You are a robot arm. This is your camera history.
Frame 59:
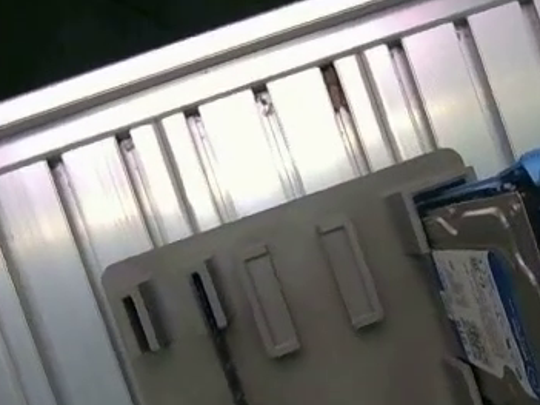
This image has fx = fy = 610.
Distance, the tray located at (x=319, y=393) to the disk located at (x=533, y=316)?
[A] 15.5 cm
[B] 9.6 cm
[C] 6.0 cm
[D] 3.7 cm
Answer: [A]
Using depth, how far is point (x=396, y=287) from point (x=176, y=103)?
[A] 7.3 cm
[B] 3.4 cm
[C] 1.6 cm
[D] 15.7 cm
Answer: [D]
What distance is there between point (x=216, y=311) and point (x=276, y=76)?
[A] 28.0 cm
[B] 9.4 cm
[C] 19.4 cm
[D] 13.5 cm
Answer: [D]
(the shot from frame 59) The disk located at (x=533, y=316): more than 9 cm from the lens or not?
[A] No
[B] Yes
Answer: [B]
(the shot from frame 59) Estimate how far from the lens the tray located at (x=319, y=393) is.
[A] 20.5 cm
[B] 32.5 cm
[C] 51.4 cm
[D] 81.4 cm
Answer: [B]
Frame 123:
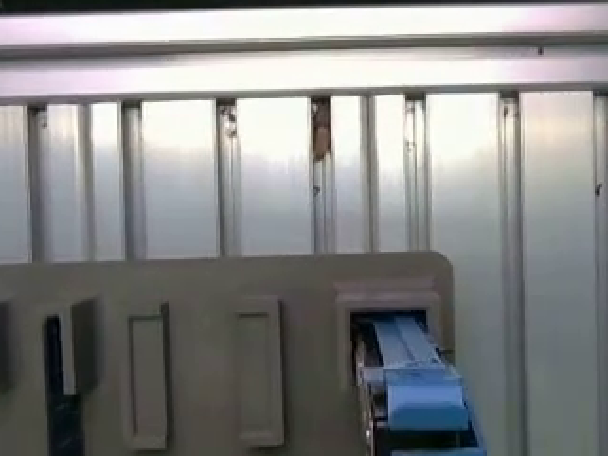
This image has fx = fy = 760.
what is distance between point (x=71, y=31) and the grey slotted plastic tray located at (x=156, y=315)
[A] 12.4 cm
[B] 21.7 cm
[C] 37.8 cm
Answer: [A]
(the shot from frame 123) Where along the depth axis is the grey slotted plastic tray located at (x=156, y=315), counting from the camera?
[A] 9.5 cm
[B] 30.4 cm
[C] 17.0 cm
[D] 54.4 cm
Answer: [B]
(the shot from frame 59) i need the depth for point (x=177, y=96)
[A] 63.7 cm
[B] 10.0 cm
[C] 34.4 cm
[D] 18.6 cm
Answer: [C]
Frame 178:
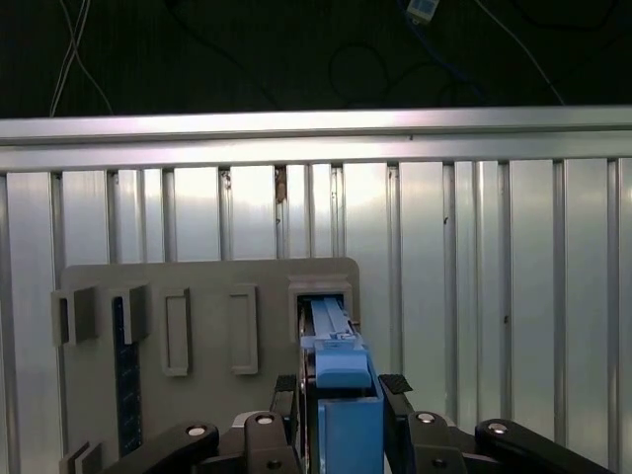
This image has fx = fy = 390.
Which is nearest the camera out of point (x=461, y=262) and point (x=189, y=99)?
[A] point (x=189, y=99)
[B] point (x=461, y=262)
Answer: [B]
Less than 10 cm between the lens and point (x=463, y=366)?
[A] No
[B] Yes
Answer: [A]
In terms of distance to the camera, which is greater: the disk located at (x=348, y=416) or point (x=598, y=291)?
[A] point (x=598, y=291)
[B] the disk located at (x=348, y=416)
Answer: [A]
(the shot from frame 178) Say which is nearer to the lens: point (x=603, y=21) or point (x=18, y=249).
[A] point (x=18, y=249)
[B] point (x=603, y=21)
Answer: [A]
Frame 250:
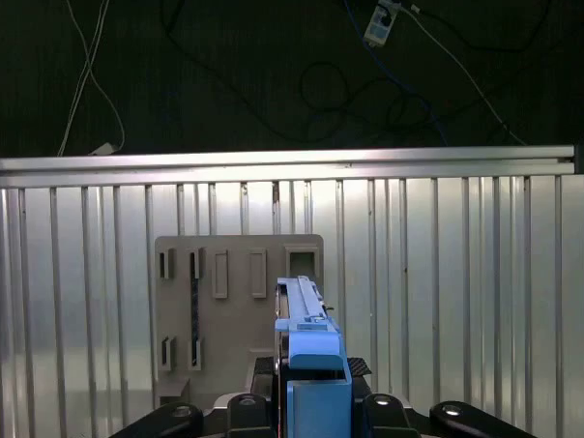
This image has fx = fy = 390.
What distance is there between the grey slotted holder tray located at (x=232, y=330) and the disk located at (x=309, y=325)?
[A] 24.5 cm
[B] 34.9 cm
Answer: [B]
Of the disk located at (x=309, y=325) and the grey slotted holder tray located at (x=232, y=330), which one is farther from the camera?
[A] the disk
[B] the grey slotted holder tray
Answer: [B]
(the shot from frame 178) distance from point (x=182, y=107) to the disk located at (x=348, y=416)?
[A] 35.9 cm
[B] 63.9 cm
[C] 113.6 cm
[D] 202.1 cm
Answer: [C]
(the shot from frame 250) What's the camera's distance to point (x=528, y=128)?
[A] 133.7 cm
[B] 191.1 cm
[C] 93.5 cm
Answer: [A]
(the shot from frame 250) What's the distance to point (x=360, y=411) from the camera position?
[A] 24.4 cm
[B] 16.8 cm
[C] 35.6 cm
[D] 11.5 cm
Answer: [D]
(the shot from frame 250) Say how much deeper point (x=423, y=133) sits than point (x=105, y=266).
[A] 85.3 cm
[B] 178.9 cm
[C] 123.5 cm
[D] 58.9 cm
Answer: [A]
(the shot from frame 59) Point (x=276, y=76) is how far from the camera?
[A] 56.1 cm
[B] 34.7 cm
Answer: [B]
